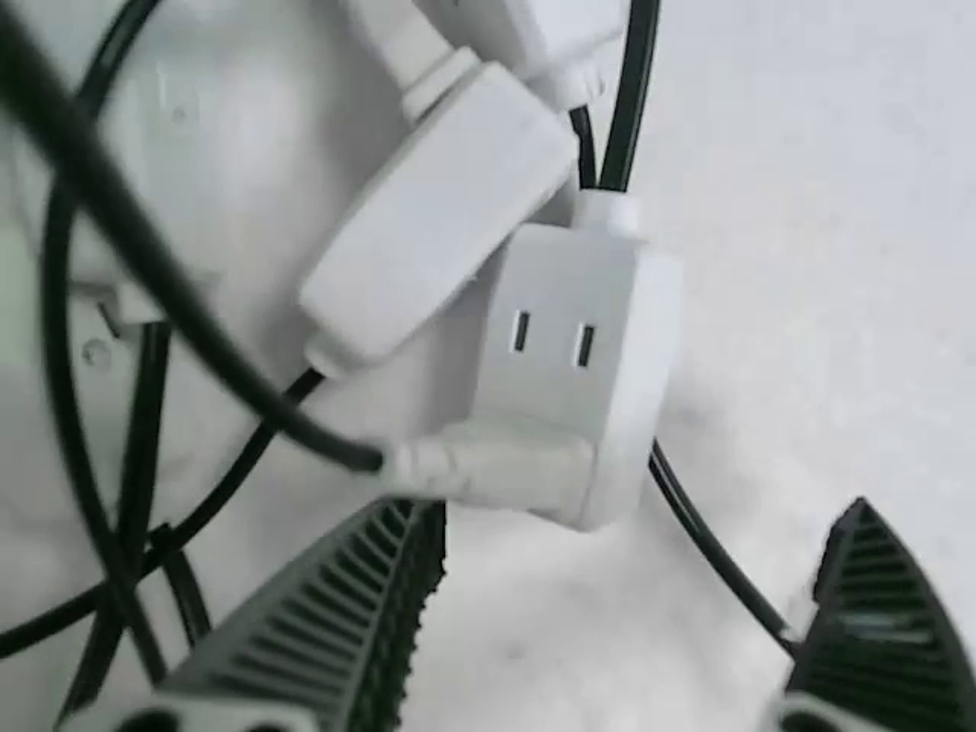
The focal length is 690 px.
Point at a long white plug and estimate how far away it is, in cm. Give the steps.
Location: (435, 212)
Endpoints: (371, 181), (472, 274)
Size in the image = sqrt((472 - 371)^2 + (274 - 181)^2) = 137 px
Physical size: about 2.2 cm
Distance = focal length * physical size / size in the image = 690 * 2.2 / 137 = 11.1 cm
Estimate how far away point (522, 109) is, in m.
0.112
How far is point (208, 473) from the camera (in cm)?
15.0
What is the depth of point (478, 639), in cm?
14.8
